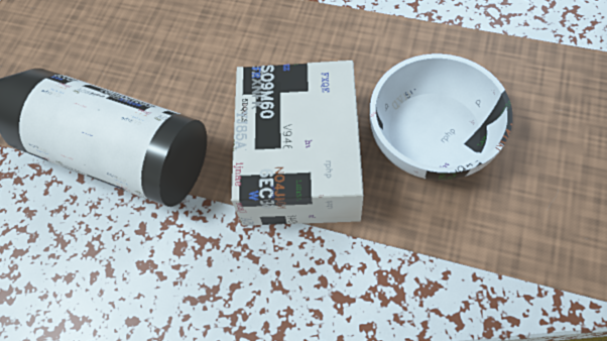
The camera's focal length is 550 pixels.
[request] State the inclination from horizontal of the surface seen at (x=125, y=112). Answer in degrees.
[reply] 17 degrees
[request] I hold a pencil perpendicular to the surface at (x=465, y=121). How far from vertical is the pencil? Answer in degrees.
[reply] 0 degrees
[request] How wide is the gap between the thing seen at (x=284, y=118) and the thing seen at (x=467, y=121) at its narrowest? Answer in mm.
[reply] 11 mm
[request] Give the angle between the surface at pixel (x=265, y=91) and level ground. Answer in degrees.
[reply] 0 degrees
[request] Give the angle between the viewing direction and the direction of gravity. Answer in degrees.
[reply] 26 degrees
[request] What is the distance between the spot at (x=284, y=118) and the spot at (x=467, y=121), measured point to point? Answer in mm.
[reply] 150 mm
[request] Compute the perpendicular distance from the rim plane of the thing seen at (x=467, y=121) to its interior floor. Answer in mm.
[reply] 31 mm
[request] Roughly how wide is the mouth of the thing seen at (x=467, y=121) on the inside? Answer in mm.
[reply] 95 mm
